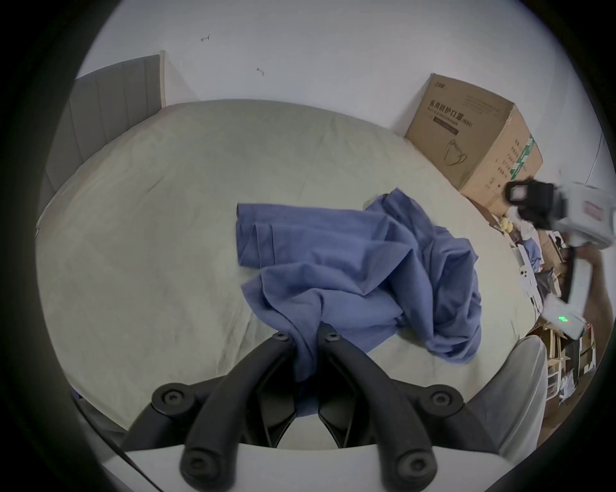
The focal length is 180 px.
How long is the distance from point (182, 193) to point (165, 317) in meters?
0.192

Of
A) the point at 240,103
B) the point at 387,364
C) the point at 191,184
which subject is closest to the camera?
the point at 387,364

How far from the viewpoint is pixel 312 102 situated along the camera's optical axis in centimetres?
78.5

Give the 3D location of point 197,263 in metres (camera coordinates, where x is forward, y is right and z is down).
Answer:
(0.181, -0.126, 0.019)

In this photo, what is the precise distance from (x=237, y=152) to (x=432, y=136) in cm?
95.6

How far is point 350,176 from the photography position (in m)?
0.361

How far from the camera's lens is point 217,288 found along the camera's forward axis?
0.172m

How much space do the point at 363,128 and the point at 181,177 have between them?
75.7 cm

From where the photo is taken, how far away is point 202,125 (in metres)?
0.413

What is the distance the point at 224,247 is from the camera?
202 millimetres

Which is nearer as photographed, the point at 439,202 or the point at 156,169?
the point at 156,169

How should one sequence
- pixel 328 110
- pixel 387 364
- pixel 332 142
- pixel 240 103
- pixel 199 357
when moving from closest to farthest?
pixel 199 357 < pixel 387 364 < pixel 332 142 < pixel 240 103 < pixel 328 110

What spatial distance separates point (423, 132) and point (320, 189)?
0.948 m

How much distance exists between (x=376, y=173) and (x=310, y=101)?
735 millimetres

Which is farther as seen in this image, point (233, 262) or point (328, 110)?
point (328, 110)

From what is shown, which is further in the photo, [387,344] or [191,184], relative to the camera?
[191,184]

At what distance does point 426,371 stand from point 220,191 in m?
0.385

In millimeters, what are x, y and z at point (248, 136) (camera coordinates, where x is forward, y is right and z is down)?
(389, -152, -278)

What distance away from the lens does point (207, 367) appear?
124mm

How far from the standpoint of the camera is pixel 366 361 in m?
0.065

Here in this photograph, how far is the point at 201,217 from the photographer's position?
21.9 centimetres

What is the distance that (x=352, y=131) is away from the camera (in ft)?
1.955

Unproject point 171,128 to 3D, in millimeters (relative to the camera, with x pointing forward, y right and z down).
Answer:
(388, -438, -377)
